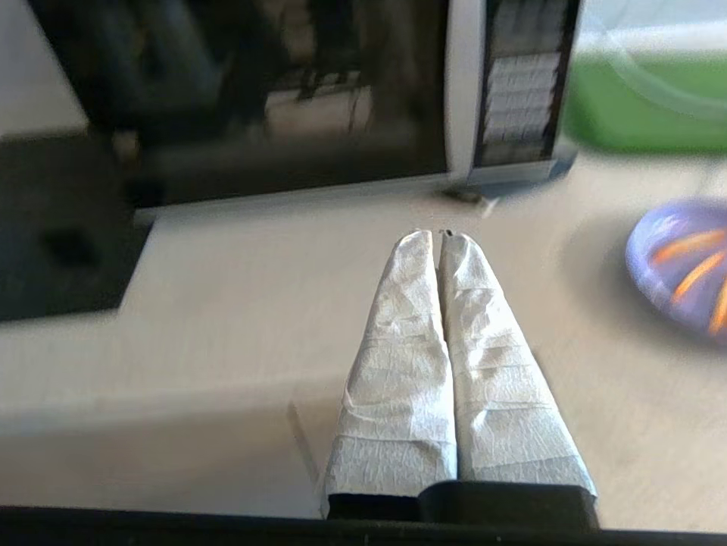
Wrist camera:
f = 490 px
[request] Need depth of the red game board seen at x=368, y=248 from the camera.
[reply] I can't see the red game board here.
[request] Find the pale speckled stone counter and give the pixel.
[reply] x=217, y=302
